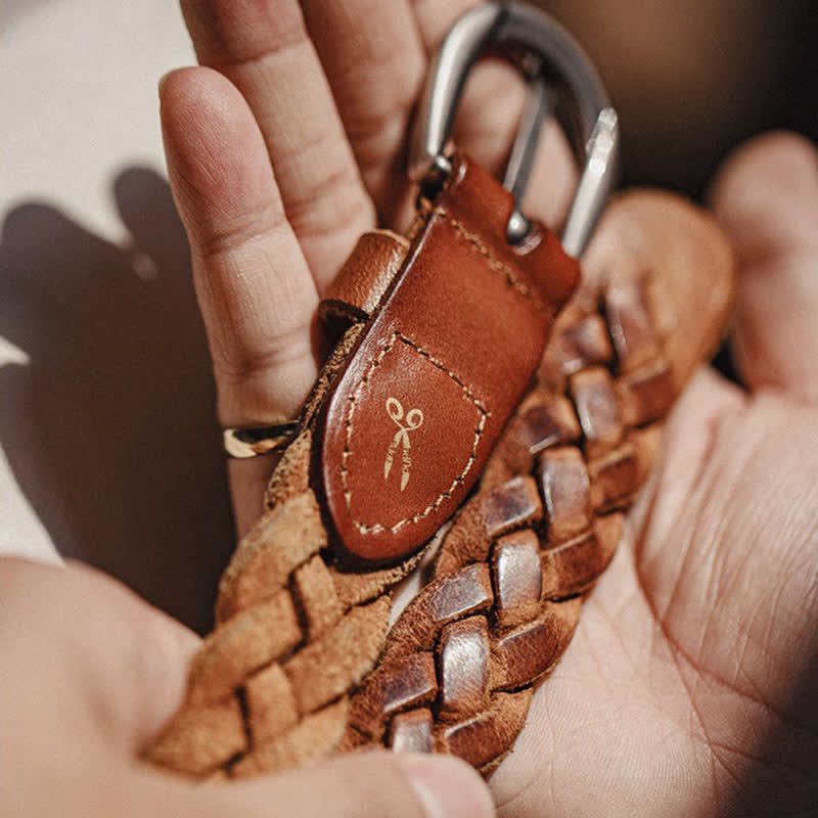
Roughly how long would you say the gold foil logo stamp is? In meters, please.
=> 0.012 m.
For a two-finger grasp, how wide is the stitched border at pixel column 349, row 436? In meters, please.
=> 0.018 m.
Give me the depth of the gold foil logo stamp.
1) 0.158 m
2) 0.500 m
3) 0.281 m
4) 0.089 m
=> 1
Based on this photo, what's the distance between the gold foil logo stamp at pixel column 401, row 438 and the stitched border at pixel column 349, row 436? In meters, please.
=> 0.008 m.
